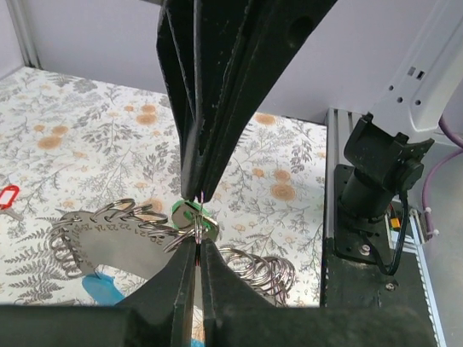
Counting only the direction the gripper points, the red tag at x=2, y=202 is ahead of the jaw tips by 8 inches.
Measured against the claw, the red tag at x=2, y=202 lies left.
